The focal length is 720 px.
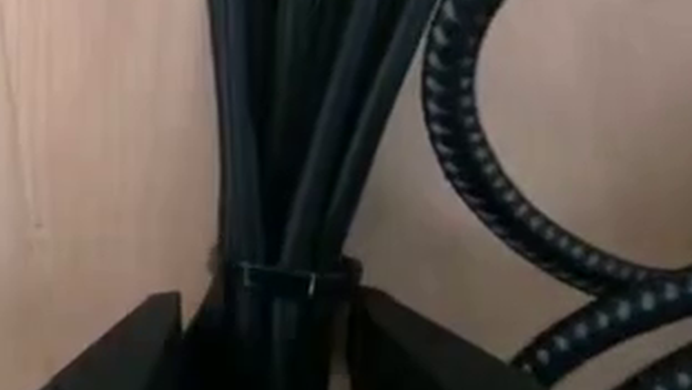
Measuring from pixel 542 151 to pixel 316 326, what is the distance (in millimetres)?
43

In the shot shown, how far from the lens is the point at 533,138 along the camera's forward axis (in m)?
0.114

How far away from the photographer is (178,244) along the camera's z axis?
107 millimetres

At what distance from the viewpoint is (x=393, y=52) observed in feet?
0.324

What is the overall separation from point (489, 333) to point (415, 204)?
0.072 ft

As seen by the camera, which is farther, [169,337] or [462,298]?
[462,298]

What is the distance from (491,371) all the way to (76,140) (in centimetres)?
6.6

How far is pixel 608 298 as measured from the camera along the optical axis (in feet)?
0.345

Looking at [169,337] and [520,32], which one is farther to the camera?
[520,32]

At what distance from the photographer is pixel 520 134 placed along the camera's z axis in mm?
113

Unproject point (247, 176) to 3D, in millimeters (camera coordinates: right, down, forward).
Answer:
(-14, -3, 97)

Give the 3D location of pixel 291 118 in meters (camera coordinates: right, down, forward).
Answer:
(-0.008, -0.010, 0.099)

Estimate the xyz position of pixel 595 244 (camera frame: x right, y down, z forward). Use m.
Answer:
(0.036, 0.007, 0.115)

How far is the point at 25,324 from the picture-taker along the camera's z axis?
0.104 meters

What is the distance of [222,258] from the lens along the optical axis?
98mm

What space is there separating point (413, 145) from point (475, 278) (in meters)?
0.022

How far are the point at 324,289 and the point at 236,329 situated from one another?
0.043ft

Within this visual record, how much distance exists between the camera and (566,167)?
0.114 m

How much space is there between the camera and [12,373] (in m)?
0.104

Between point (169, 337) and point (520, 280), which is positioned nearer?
point (169, 337)

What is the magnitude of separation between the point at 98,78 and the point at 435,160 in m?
0.052
